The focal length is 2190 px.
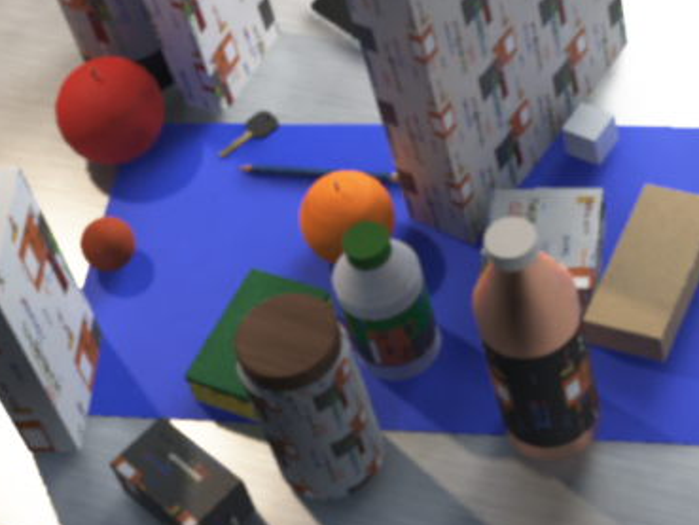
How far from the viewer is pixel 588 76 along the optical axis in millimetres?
1565

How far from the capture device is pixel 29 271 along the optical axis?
1.398m

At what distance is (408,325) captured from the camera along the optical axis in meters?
1.419

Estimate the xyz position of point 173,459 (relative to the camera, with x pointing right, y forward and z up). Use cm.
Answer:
(-11.4, 141.5, -12.8)

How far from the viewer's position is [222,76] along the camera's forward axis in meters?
1.622

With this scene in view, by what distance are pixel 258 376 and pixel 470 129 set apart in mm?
249

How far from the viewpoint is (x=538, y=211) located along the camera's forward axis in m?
1.485

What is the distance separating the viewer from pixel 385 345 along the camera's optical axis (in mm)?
1429

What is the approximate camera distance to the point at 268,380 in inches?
51.54

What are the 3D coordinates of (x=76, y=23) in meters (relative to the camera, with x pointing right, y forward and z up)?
(-0.203, 1.619, 0.177)

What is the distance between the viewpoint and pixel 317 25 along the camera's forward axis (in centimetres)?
167.8

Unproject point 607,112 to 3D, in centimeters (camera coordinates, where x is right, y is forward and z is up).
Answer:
(17.9, 153.0, 10.4)

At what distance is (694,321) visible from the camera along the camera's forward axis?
1.442 m

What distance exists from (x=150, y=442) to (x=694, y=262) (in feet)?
1.228
